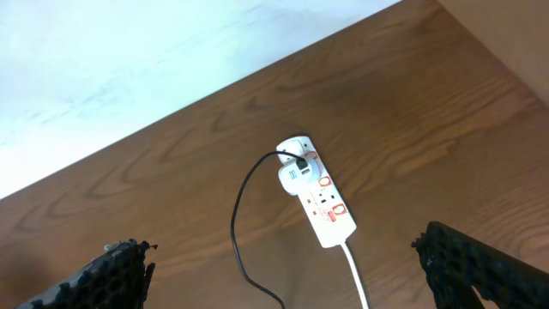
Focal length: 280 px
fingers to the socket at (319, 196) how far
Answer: 40.6 cm
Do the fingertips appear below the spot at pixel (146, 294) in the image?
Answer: no
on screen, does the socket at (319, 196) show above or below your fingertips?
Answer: above
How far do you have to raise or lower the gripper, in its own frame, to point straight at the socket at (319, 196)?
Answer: down by 20.2 cm
